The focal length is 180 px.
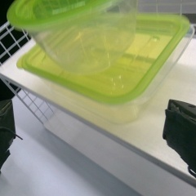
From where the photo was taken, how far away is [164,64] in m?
0.14

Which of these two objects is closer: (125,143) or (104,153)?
(125,143)

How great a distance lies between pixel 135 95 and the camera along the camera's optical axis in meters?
0.12

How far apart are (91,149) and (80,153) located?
0.03 m

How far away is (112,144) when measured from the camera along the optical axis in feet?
1.18

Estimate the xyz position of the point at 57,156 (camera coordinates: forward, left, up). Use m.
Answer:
(0.389, 0.091, -0.131)

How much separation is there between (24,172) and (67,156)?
109mm

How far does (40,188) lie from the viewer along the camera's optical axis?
35.4 cm

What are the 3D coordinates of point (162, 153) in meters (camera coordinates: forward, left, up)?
(0.143, -0.048, -0.043)

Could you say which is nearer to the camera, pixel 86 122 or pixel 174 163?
pixel 174 163

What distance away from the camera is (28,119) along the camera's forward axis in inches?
19.09

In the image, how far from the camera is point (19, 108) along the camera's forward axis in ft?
1.74

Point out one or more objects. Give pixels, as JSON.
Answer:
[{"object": "square box", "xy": [114, 78]}, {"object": "clear tub", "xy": [85, 37]}]

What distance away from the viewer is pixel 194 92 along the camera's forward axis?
17.1 cm

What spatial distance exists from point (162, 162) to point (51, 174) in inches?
11.49

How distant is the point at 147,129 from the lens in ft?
0.52

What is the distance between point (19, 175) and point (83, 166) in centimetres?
15.5

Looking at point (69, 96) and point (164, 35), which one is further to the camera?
point (69, 96)
